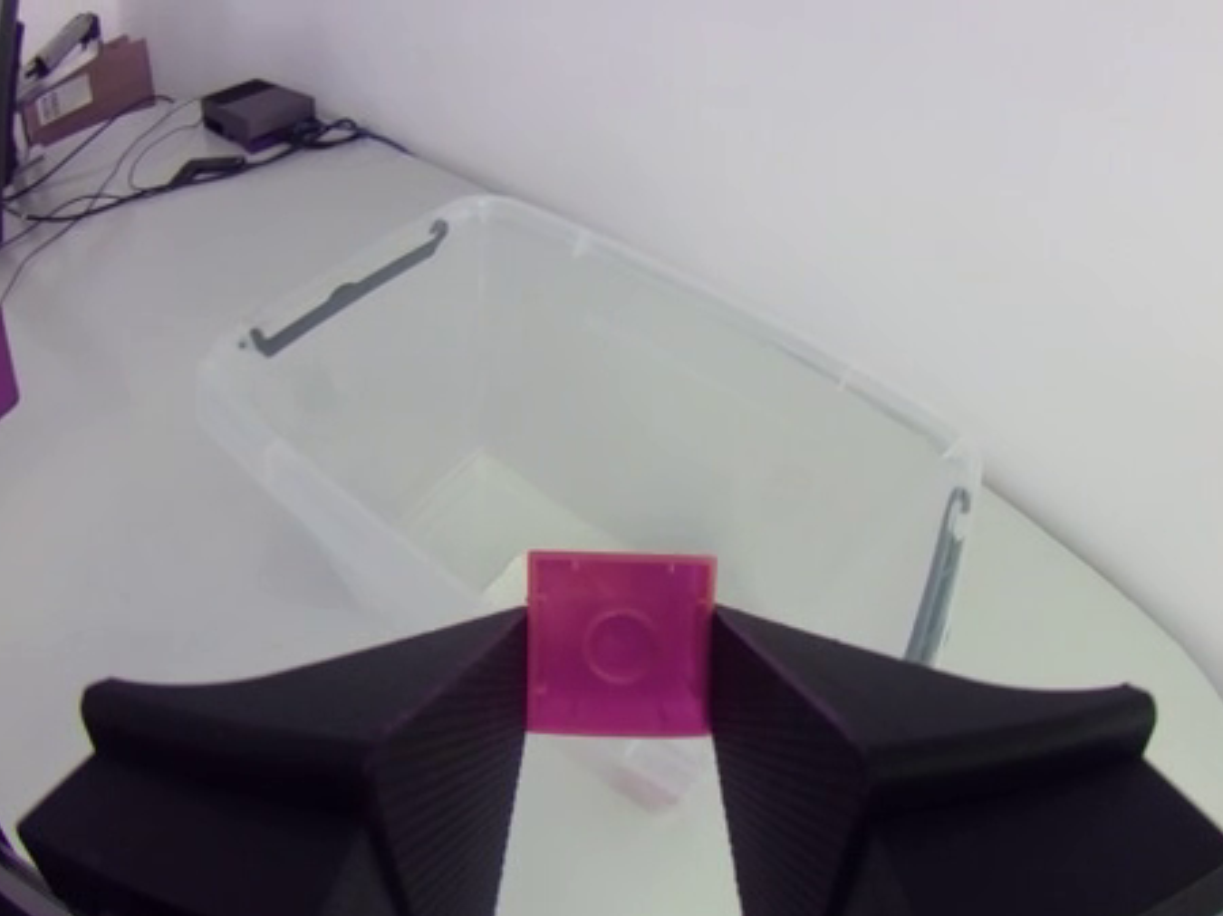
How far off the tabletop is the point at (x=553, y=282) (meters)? Roughly 0.148 meters
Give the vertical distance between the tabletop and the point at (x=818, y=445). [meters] Roughly 0.136 meters
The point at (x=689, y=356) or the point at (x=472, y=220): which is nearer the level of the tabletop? The point at (x=689, y=356)
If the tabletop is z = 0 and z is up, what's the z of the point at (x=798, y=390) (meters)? Roughly 0.156 meters
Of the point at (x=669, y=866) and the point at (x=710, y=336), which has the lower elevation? The point at (x=669, y=866)
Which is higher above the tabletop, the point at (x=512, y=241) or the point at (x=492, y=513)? The point at (x=512, y=241)
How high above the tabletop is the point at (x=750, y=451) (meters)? Roughly 0.112 meters
